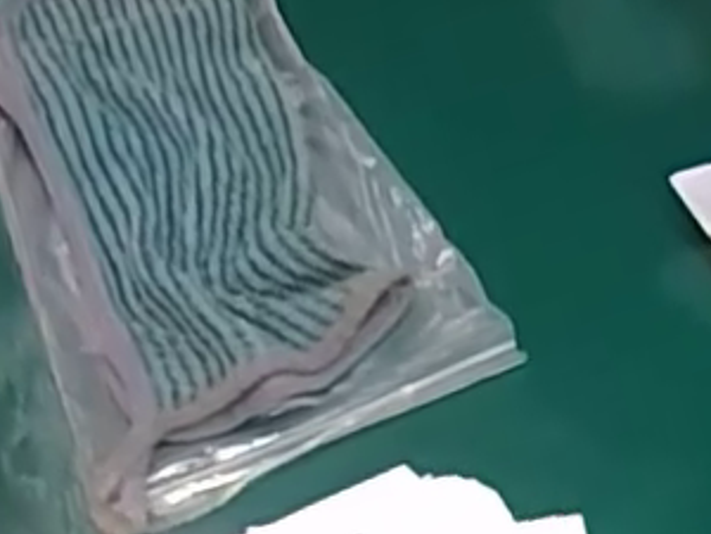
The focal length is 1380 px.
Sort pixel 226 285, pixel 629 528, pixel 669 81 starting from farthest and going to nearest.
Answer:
pixel 669 81 → pixel 226 285 → pixel 629 528

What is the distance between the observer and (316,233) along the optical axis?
48.1 cm

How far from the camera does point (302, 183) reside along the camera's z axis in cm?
50.8

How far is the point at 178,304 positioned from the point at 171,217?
0.139ft

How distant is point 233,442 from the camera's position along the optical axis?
44.5cm

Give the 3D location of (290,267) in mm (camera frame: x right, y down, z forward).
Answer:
(-22, 0, 477)

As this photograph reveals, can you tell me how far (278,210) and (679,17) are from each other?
22.0cm

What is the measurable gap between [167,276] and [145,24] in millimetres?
125

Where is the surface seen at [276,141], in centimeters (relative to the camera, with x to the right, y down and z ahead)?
(-3.0, -4.7, 52.4)

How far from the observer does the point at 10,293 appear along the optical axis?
48.2cm

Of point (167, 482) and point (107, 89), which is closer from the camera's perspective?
point (167, 482)

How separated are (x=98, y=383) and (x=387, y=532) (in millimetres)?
118

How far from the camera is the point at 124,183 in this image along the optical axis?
502 millimetres

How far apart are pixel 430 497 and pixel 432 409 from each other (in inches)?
2.13

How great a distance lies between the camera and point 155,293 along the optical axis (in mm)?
470

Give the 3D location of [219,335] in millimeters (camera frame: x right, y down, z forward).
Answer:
(-45, 23, 459)

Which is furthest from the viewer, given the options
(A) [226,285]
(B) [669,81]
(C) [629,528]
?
(B) [669,81]

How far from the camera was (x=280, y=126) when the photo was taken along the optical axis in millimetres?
525

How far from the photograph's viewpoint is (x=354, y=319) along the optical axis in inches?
18.37

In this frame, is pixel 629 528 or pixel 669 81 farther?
pixel 669 81

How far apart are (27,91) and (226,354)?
13.7 centimetres

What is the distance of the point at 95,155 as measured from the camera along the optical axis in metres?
0.506
